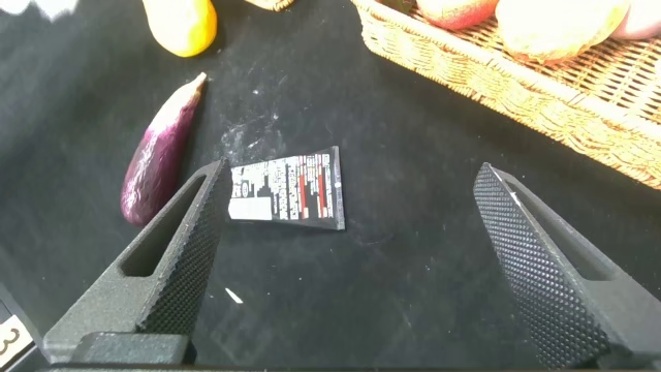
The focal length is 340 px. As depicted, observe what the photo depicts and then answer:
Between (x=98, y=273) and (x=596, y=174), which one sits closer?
(x=596, y=174)

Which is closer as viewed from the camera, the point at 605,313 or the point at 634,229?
the point at 605,313

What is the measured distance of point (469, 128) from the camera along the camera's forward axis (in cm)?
28.0

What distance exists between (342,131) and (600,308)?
0.849 ft

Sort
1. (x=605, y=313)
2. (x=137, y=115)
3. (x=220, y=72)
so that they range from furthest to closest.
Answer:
(x=137, y=115), (x=220, y=72), (x=605, y=313)

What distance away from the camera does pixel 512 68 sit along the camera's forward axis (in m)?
0.21

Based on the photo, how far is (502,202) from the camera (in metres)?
0.12

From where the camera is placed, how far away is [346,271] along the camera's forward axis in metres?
0.29

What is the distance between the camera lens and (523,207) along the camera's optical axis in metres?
0.10

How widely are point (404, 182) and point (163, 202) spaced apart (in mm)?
241

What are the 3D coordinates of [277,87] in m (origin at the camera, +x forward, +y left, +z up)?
(0.346, 0.052, 0.105)

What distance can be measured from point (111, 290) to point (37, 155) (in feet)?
1.63

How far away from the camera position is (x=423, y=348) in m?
0.26

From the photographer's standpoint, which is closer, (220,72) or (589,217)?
(589,217)

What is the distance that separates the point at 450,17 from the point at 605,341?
0.26m

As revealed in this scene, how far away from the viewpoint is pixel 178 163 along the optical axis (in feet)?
1.15

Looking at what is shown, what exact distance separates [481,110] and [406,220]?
11.2cm

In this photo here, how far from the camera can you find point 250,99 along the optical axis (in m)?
0.35

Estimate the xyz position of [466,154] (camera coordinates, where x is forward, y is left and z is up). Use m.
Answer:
(0.277, -0.115, 0.029)

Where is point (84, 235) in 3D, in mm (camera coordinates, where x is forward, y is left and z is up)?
(388, 285, -53)

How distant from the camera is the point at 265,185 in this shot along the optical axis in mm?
294

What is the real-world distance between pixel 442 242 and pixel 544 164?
3.87 inches

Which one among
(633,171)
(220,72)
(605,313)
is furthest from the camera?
(220,72)
